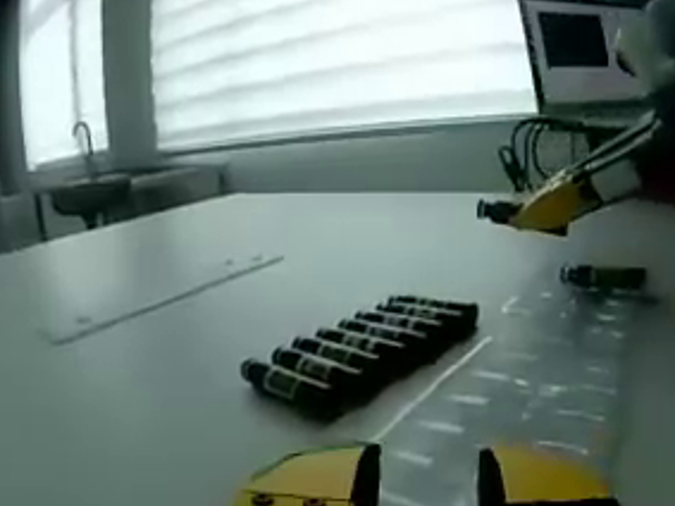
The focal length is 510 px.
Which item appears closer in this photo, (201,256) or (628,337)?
(628,337)

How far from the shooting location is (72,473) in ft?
0.820

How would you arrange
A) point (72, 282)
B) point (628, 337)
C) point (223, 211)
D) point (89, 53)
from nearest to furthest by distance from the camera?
point (628, 337) → point (72, 282) → point (223, 211) → point (89, 53)

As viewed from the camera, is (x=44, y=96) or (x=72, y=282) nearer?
(x=72, y=282)

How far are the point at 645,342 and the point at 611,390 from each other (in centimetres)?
7.2

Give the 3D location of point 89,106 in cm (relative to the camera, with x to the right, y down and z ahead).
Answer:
(-159.4, -89.8, 283.7)

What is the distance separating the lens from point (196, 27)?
211.2 centimetres

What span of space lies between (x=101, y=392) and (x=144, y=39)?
245.4 cm

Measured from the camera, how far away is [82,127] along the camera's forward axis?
291.5cm

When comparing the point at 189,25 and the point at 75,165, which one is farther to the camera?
the point at 75,165

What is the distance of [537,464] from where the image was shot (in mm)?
101

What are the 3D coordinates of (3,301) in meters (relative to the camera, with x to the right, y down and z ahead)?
(-0.540, 0.077, 0.681)

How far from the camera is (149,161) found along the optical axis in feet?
8.042

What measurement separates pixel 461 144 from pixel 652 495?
4.661 ft

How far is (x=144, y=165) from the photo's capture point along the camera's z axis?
2.478m

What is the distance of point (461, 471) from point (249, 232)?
700mm

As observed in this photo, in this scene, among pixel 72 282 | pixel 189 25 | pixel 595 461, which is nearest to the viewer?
pixel 595 461

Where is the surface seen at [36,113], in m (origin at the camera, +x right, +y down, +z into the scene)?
(-2.420, -1.064, 3.400)

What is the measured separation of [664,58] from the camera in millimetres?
258

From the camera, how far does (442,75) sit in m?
1.503

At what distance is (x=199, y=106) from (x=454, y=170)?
1.261m

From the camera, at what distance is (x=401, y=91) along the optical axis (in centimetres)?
160.0

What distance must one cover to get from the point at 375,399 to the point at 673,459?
0.176 metres
